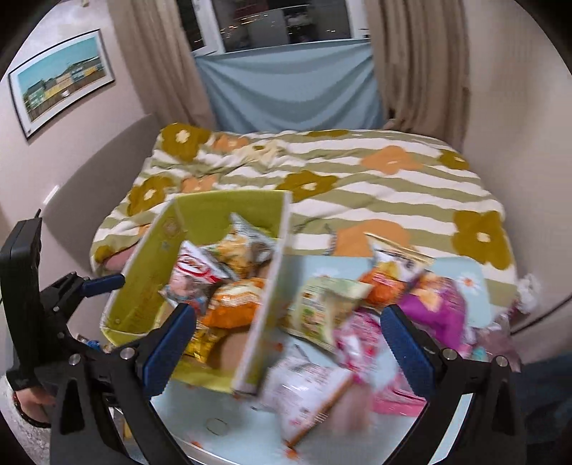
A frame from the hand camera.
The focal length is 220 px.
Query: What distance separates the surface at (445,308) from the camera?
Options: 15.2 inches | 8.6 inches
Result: 8.6 inches
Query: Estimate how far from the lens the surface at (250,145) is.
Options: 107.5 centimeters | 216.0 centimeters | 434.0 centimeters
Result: 107.5 centimeters
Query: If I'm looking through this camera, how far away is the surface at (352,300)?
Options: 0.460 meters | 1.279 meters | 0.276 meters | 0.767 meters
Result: 0.276 meters
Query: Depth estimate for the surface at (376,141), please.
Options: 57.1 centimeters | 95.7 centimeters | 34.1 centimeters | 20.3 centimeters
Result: 95.7 centimeters
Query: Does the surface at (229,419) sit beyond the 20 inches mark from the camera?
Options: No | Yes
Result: No
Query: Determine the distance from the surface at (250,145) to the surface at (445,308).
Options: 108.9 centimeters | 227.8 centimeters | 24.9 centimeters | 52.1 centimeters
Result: 108.9 centimeters
